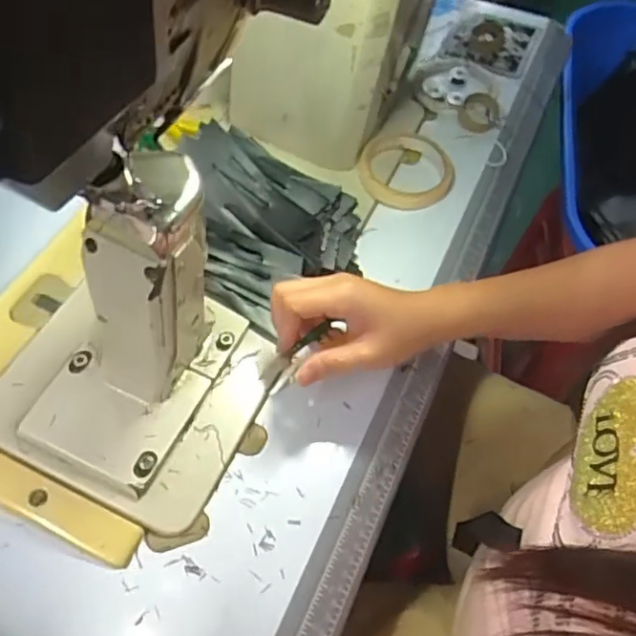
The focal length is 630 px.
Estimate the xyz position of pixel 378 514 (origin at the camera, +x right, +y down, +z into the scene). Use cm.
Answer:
(4.4, 14.1, 45.5)

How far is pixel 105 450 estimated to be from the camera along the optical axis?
0.44 m

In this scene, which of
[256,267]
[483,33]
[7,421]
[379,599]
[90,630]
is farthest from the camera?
[483,33]

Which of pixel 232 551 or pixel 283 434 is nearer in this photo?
pixel 232 551

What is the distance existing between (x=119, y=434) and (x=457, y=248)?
1.097 ft

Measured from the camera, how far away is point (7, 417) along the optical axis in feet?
1.48

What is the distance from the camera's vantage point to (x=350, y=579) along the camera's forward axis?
0.43m

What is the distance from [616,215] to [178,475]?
1.832 ft

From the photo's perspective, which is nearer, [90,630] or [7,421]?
[90,630]

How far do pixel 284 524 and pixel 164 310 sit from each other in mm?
171

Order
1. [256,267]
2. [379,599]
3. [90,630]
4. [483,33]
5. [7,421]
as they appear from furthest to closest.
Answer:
1. [483,33]
2. [379,599]
3. [256,267]
4. [7,421]
5. [90,630]

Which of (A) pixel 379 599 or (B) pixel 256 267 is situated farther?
(A) pixel 379 599

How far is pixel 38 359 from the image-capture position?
46.5cm

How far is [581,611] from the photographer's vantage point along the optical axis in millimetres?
266

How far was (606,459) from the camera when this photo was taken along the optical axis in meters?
0.30

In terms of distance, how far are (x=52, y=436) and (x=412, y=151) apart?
1.376 feet

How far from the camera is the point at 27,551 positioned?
1.369 feet

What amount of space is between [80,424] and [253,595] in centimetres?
16.6

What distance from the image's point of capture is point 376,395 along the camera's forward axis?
485 millimetres

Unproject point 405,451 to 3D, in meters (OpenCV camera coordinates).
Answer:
(0.067, 0.102, 0.486)

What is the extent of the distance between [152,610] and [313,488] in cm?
12.9

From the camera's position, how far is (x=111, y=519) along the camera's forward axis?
0.43 metres

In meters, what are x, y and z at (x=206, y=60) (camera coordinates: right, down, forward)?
(-0.049, -0.114, 0.281)
